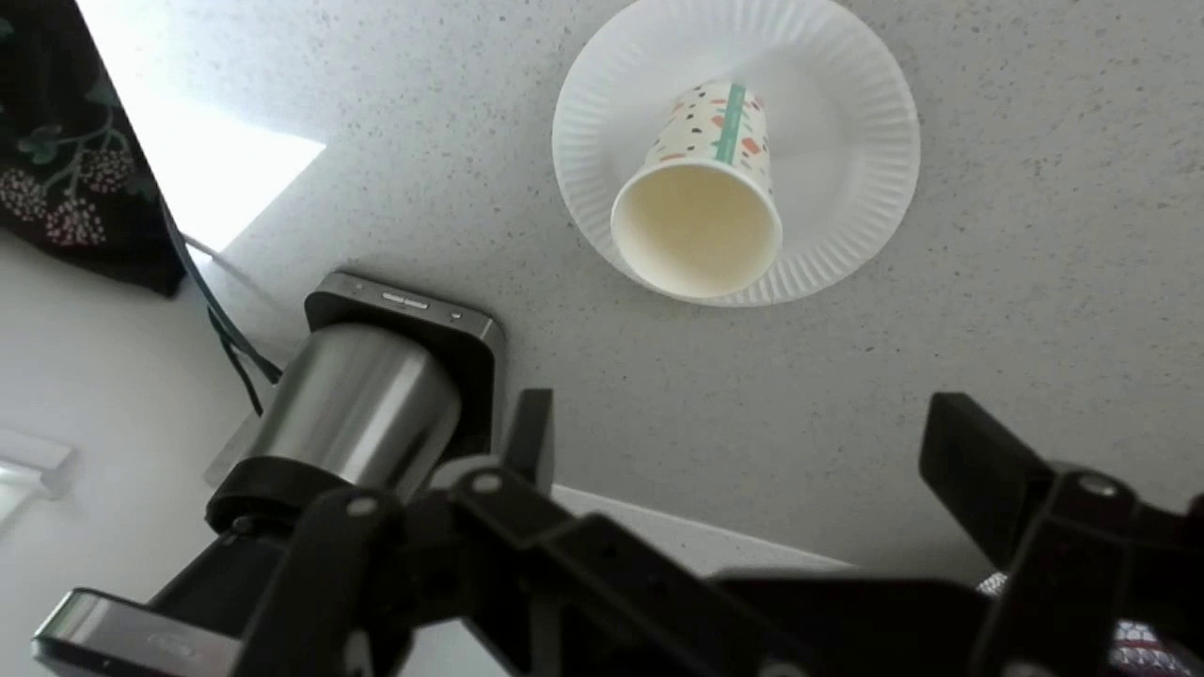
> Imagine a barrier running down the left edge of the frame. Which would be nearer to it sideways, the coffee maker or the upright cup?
The coffee maker
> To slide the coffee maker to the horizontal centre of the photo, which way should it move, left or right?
Right
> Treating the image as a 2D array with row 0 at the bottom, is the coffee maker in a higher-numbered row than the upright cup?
No
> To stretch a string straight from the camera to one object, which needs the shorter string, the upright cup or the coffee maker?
The upright cup
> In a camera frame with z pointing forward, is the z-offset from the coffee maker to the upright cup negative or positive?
Negative
